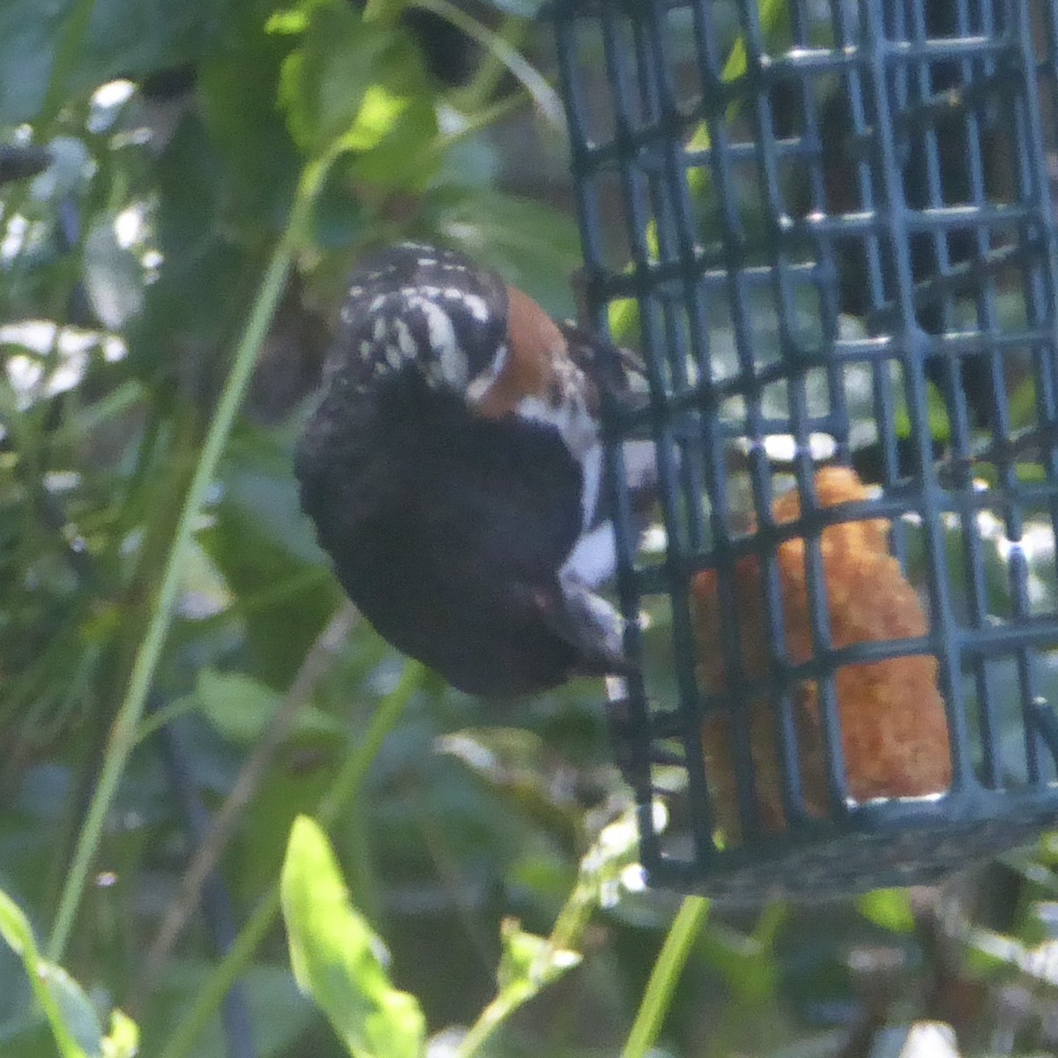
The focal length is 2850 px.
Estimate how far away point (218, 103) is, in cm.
58.2
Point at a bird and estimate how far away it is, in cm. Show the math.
Pixel: (469, 474)
Edges: (408, 242), (529, 693)
Size in the image = √((529 − 408)² + (693 − 242)²) = 467 px
Real size ≈ 9.7 cm
Depth = focal length × real size ÷ size in the image = 2850 × 9.7 ÷ 467 = 59.2 cm
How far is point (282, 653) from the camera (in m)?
0.667
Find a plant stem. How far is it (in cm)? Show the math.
Pixel: (175, 561)
Edges: (54, 961), (314, 160)
Size in the image = √((314 − 54)² + (961 − 160)²) = 842 px
Real size ≈ 15.6 cm
Depth = focal length × real size ÷ size in the image = 2850 × 15.6 ÷ 842 = 52.8 cm
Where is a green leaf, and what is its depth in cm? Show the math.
Pixel: (250, 707)
Edges: (195, 692), (343, 731)
Size in the image = √((343 − 195)² + (731 − 692)²) = 153 px
Real size ≈ 3.0 cm
Depth = focal length × real size ÷ size in the image = 2850 × 3.0 ÷ 153 = 55.9 cm
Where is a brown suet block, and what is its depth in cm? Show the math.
Pixel: (864, 692)
Edges: (816, 473), (823, 813)
Size in the image = √((823 − 816)² + (813 − 473)²) = 340 px
Real size ≈ 6.0 cm
Depth = focal length × real size ÷ size in the image = 2850 × 6.0 ÷ 340 = 50.3 cm
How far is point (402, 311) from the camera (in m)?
0.562
